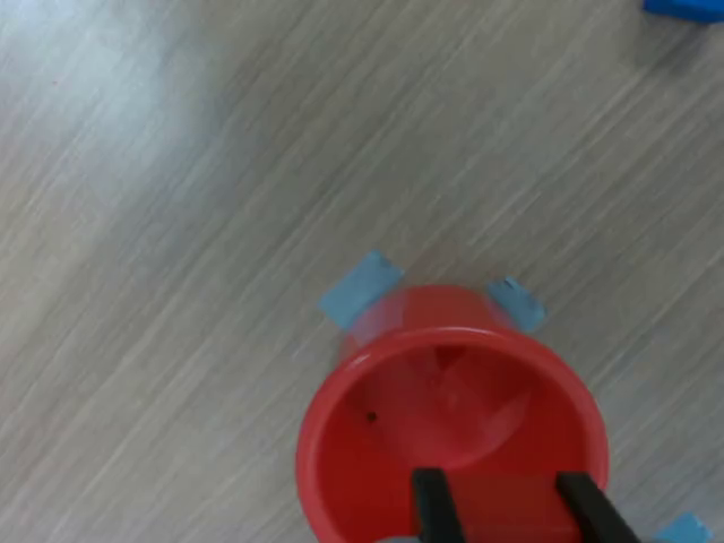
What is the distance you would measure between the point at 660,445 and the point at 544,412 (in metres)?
0.07

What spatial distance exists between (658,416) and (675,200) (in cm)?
8.9

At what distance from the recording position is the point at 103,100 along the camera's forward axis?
256mm

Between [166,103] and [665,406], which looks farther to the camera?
[665,406]

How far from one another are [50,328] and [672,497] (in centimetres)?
26.7

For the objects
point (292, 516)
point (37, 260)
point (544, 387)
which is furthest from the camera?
point (292, 516)

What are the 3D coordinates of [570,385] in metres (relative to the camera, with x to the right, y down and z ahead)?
(0.061, 0.032, 0.200)

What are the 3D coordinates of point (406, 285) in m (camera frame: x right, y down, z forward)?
(0.018, 0.005, 0.272)

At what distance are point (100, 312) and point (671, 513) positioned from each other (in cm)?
25.3

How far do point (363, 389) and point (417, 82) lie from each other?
11.9 centimetres

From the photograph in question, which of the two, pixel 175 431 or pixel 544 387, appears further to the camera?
pixel 175 431

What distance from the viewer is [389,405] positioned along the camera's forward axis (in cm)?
27.8

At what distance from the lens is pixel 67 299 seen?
0.910 feet

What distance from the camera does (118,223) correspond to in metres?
0.27

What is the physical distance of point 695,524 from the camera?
0.30 metres

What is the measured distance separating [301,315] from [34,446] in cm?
12.8

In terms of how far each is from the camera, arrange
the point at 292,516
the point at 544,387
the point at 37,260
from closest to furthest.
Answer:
the point at 544,387
the point at 37,260
the point at 292,516

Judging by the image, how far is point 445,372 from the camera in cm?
27.4

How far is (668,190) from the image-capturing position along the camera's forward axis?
0.26 metres

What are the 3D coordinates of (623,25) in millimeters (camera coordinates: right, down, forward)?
(92, -87, 246)

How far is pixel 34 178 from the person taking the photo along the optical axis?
265 millimetres

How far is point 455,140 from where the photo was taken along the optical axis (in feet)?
0.84

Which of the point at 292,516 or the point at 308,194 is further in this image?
the point at 292,516
